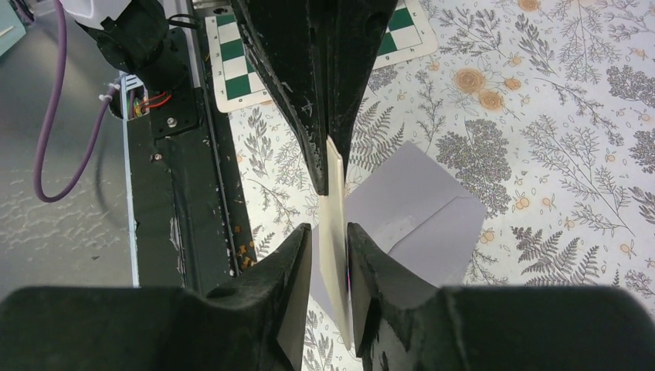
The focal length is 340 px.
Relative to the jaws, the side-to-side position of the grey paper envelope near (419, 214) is 107 millimetres right.
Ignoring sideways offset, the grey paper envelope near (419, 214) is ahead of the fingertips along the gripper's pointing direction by 150 millimetres.
